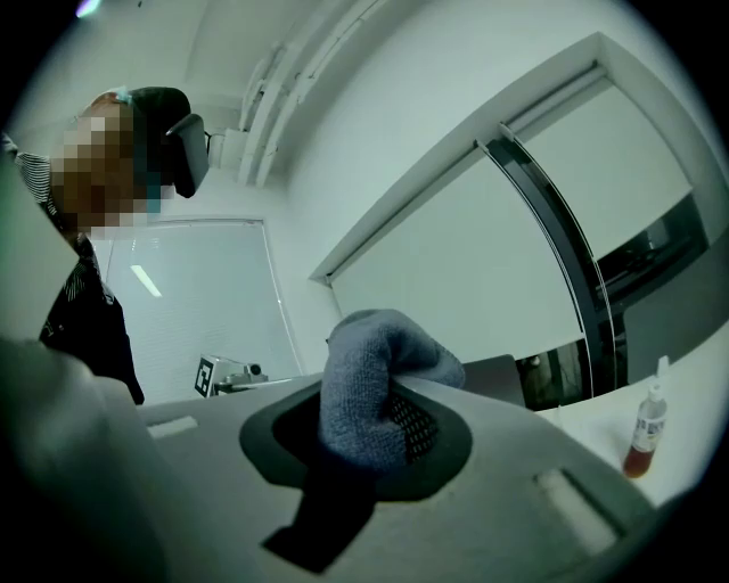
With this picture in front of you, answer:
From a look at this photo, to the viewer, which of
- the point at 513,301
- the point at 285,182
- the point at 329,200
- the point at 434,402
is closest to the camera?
the point at 434,402

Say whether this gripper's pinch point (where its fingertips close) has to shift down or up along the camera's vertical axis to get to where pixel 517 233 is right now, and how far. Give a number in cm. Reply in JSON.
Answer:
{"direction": "up", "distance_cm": 26.0}

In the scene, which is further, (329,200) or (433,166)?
(329,200)

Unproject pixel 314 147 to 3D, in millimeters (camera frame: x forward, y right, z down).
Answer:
(1048, -368, -1065)

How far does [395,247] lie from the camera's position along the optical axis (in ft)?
2.90

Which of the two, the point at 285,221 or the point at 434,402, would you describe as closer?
the point at 434,402

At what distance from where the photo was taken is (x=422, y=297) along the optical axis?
80.5 cm

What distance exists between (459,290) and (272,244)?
121.8 cm

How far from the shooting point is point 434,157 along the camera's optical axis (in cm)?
59.5

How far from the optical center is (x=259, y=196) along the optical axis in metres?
1.20

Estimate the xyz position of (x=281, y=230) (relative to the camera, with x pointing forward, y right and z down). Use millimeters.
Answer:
(1230, -641, -460)

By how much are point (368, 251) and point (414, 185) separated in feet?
1.47

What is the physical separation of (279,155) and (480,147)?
5.371 ft

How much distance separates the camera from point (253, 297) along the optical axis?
950mm

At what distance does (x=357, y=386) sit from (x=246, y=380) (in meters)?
0.24

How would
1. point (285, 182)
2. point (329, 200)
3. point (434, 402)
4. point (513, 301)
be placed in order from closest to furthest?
point (434, 402), point (513, 301), point (329, 200), point (285, 182)

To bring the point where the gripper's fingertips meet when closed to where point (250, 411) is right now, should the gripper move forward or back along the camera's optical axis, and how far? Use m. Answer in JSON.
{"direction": "back", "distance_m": 0.053}

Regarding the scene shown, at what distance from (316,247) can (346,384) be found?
1.16 m

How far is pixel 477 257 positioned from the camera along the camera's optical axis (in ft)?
2.02

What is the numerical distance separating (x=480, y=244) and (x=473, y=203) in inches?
6.90

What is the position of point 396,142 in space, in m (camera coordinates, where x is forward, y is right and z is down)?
(0.647, 0.151, -0.678)

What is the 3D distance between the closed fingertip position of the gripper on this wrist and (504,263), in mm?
716

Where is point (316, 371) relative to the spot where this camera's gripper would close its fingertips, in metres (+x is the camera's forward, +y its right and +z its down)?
(0.915, -0.301, 0.475)

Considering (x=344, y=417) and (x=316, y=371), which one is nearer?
(x=344, y=417)

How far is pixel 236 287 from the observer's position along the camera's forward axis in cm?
90.7

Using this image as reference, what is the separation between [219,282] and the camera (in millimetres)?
851

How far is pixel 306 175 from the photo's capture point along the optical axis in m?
1.15
